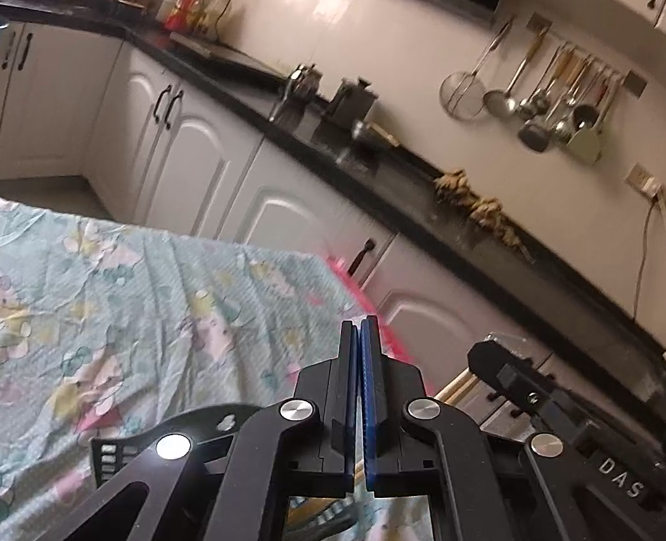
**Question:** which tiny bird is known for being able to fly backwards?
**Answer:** the hummingbird is known for flying backwards.

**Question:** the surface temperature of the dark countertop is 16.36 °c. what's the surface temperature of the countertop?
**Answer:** the countertop's surface is at 16.36 °c.

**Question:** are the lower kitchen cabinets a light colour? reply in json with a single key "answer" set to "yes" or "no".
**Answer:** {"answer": "yes"}

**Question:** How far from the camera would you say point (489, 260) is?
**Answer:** Somewhere near 75.7 centimeters.

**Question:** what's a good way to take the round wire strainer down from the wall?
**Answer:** hold it by its long handle and lift it gently off its hook so the other utensils don't get knocked.

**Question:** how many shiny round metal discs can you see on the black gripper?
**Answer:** four of them

